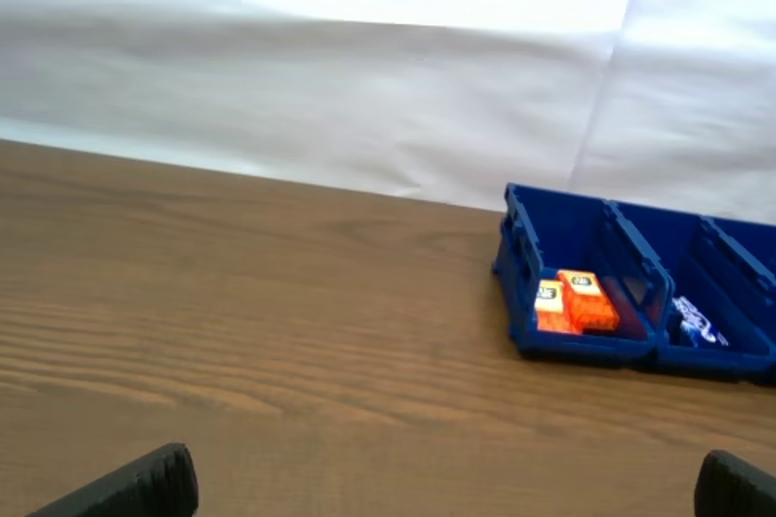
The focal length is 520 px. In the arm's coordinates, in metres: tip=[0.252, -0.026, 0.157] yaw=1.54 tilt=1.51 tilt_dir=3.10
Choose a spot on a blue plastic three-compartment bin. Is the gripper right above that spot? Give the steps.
Blue plastic three-compartment bin: at (519, 263)
Going straight down, the gripper lands: below the image
Offset right in the image ~ 0.067 m
Offset up in the image ~ 0.304 m
Image right, in the arm's axes = (cos(yaw), sin(yaw)) = (cos(1.54), sin(1.54)) = (0.031, 1.000)
Image up, in the arm's axes = (-sin(yaw), cos(yaw)) = (-1.000, 0.031)
Move = offset right * image right + offset up * image up = 0.067 * (0.031, 1.000) + 0.304 * (-1.000, 0.031) = (-0.302, 0.076) m
Goal = tip + move = (0.252, -0.026) + (-0.302, 0.076) = (-0.050, 0.050) m
Length of the move = sqrt((-0.302)**2 + 0.076**2) = 0.311 m
Lined up (within 0.02 m)? 0.311 >= 0.02, so no
